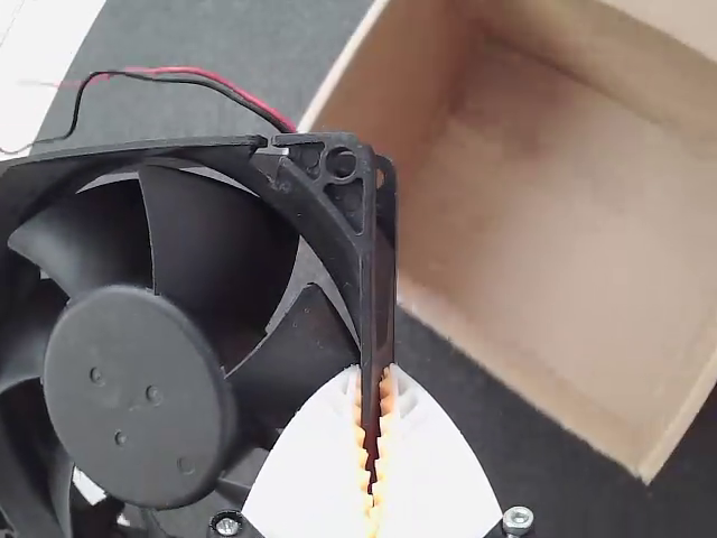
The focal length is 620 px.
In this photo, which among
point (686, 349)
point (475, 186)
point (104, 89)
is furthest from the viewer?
point (104, 89)

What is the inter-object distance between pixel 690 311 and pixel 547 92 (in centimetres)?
13.4

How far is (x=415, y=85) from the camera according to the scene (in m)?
0.300

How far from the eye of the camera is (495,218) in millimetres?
304

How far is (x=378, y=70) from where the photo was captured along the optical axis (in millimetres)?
276

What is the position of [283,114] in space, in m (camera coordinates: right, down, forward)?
(-0.049, -0.100, 0.354)

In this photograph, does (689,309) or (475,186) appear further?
(475,186)

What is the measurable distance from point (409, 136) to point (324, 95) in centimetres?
6.6

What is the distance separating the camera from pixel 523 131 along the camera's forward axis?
0.301 m

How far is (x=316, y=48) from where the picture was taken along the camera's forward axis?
0.350 meters

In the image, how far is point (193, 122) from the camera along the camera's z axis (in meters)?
0.388

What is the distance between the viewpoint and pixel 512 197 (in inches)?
11.86

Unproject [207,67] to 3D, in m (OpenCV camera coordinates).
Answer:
(-0.110, -0.148, 0.391)

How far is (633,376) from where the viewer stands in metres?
0.270

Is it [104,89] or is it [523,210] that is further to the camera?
[104,89]

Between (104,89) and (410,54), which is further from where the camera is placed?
(104,89)

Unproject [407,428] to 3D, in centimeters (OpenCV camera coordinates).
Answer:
(0.9, 3.2, 13.3)

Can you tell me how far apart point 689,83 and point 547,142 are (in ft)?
0.356

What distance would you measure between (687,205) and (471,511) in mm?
216

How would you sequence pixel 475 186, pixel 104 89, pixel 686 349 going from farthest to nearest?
pixel 104 89, pixel 475 186, pixel 686 349

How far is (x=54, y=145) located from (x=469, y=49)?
371 millimetres

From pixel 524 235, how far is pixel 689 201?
0.088 m

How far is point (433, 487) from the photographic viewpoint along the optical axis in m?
0.115
